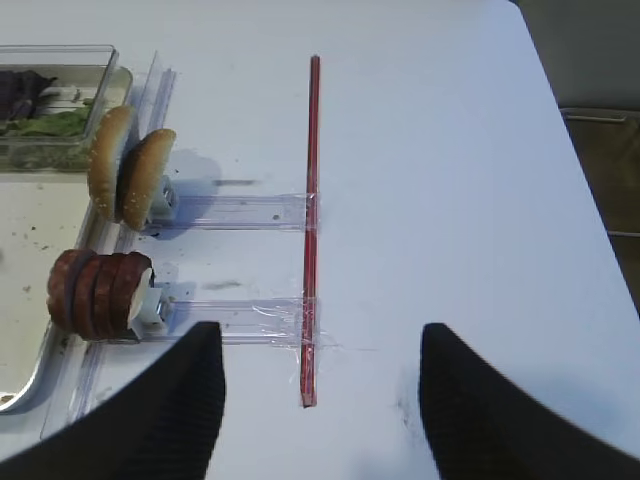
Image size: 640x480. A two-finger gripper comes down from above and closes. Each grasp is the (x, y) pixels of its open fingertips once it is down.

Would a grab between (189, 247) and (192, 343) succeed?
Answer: No

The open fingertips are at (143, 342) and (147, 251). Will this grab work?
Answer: Yes

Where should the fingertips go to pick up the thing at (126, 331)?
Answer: [[48, 324], [169, 292]]

